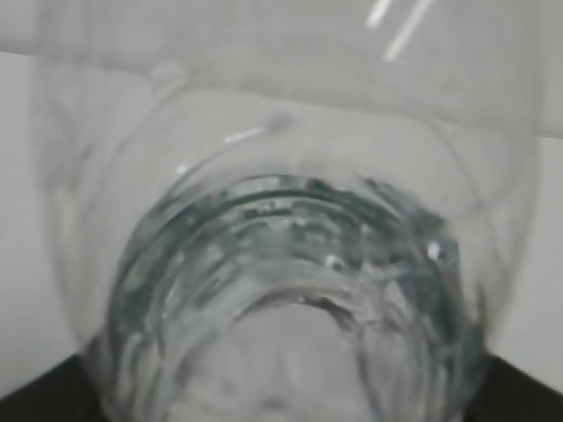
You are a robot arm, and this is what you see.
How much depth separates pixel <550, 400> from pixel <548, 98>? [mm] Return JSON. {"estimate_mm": 394}
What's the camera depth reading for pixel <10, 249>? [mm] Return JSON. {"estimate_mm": 353}
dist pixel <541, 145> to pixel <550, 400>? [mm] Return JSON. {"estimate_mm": 470}
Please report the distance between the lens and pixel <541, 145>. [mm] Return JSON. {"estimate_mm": 474}
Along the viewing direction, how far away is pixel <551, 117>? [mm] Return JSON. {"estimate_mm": 477}
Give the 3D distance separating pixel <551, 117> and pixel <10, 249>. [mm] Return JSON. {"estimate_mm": 497}
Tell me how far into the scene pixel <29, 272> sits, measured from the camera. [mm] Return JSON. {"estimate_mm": 339}
